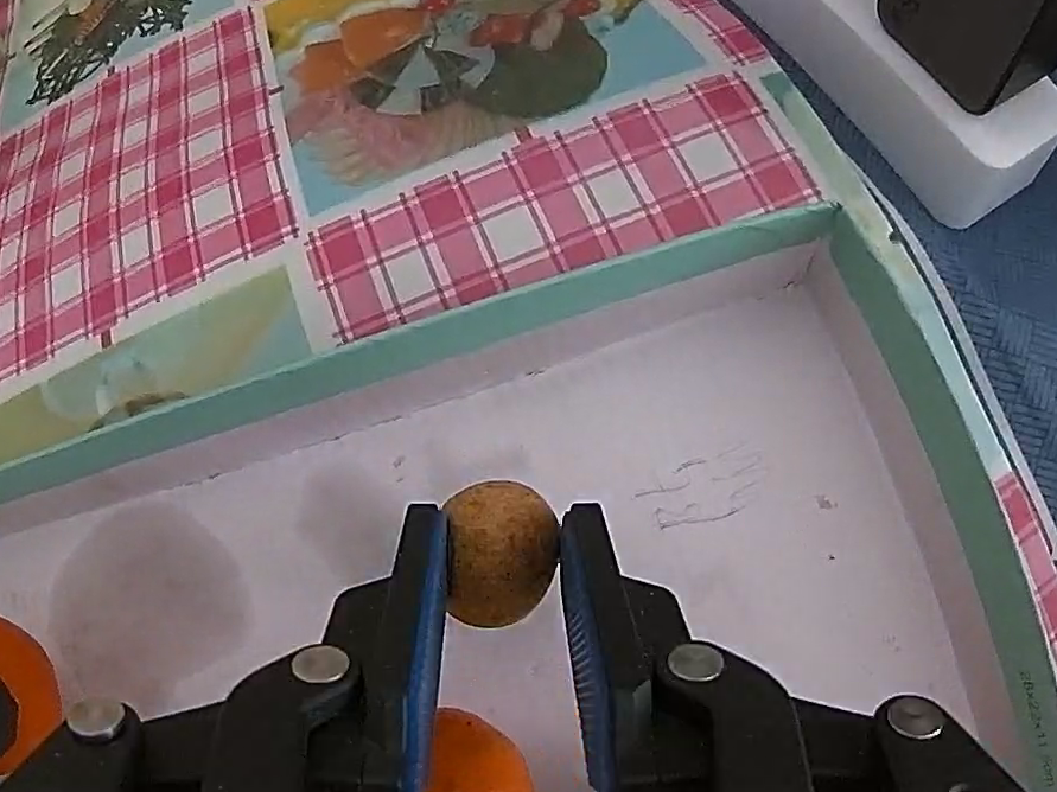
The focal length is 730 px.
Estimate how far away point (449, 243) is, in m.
0.171
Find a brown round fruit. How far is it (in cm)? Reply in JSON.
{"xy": [501, 522], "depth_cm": 12.4}
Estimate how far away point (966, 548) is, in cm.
11.4
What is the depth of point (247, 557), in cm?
15.0
